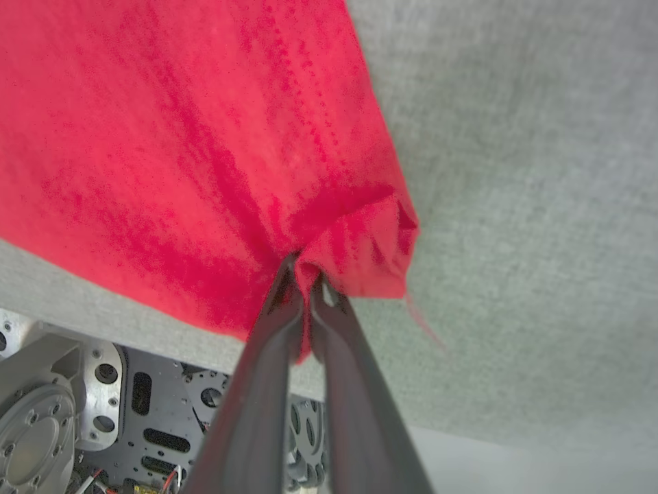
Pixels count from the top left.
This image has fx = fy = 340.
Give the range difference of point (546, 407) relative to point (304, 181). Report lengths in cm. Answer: 3.3cm
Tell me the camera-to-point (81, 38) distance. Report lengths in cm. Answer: 7.9cm
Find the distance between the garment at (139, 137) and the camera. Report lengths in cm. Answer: 8.9cm
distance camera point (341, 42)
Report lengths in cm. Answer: 8.0cm
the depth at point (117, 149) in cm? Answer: 9.1cm
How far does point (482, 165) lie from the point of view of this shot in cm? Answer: 9.3cm
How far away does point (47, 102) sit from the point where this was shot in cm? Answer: 8.6cm
